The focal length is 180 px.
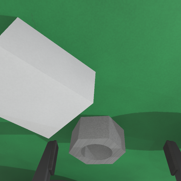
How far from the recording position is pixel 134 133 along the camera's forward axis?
129mm

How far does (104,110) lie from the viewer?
0.11 metres

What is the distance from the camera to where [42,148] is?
5.94 inches

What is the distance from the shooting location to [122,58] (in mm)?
88

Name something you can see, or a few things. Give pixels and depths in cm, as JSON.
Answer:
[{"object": "nut", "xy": [98, 135], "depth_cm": 10.7}, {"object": "block", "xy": [32, 81], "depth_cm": 7.2}]

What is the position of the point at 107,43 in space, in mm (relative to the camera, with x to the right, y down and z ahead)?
(8, -21, 83)

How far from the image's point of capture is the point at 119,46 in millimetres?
83

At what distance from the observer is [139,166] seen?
0.16 m

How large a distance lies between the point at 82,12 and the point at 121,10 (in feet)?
0.05

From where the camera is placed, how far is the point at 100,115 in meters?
0.12

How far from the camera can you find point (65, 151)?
15.2 cm

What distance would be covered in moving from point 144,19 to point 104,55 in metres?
0.02

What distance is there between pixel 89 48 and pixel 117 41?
0.044ft

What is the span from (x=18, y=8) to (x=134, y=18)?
48 mm

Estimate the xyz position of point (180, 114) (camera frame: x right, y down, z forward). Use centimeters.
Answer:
(5.6, 1.5, 11.2)
